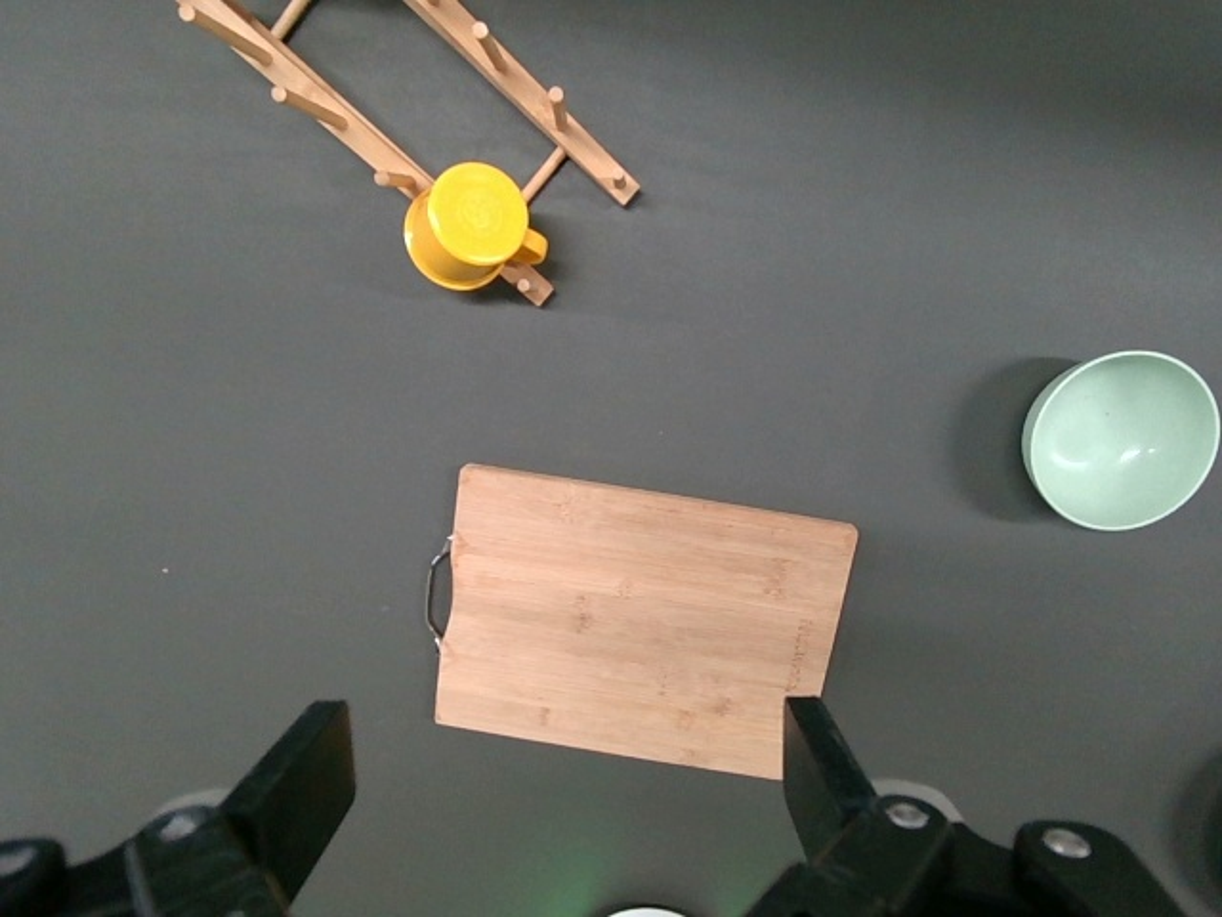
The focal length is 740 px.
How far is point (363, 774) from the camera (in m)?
0.688
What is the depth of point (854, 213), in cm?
56.9
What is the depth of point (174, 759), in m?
0.694
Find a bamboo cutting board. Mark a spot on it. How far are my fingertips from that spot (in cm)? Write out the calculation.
Where the fingertips would meet: pixel (570, 746), depth ≈ 16.4 cm
Bamboo cutting board: pixel (631, 621), depth ≈ 63.4 cm
Ahead = object depth - fingertip depth = 63.4 - 16.4 = 47.0 cm
Right of the fingertips ≈ 2.2 cm
Down from the fingertips ≈ 7.0 cm
Distance = √(ahead² + right² + down²) = √(47.0² + 2.2² + 7.0²) = 47.6 cm
